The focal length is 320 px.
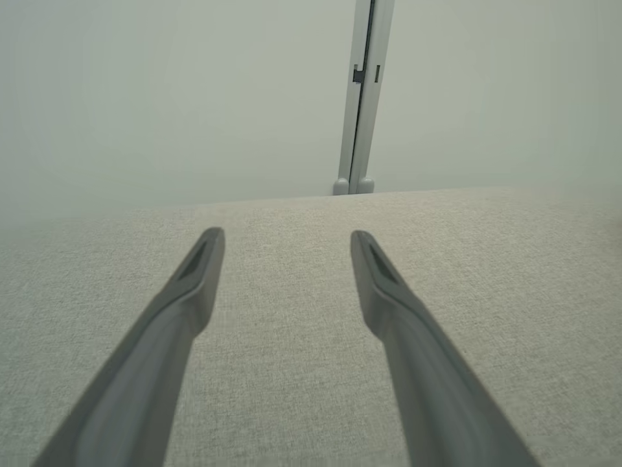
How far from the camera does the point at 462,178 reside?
88.6cm

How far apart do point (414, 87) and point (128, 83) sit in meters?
0.612

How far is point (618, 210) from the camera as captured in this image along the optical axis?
0.449m

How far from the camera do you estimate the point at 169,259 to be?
0.957 feet

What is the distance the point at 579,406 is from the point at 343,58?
66.0 centimetres

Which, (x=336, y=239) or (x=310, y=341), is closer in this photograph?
(x=310, y=341)

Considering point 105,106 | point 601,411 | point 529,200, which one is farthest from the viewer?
point 105,106

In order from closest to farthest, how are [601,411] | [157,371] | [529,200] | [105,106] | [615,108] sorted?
[157,371] → [601,411] → [529,200] → [105,106] → [615,108]

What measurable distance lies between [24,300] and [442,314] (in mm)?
344

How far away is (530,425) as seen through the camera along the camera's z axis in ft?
0.637

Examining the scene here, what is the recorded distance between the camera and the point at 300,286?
272mm

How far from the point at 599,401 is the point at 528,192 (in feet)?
1.169

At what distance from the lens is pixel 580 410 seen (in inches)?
8.03

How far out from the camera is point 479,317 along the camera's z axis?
10.14 inches

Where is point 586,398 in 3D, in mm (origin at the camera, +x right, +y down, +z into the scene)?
(174, 104, 210)

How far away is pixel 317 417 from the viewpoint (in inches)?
7.31

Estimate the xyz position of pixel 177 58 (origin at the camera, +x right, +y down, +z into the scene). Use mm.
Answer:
(-258, -343, 574)

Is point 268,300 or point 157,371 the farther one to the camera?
point 268,300

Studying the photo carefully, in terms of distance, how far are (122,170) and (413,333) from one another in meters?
0.755

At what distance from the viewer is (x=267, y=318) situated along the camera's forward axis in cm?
24.0

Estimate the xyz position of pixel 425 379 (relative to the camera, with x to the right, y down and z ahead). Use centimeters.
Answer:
(2.2, 2.9, 6.4)

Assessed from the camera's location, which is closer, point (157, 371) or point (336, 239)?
point (157, 371)

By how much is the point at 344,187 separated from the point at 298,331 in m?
0.623
